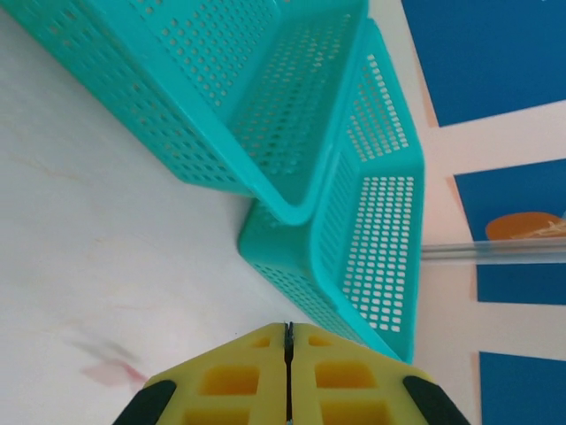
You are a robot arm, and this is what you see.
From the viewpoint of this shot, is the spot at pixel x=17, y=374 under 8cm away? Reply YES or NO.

NO.

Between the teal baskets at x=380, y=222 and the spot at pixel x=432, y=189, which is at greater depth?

The spot at pixel x=432, y=189.

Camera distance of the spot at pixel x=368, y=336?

30.3cm.

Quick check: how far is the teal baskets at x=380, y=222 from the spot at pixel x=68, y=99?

41.7cm.

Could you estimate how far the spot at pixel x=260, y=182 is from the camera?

19.4cm.

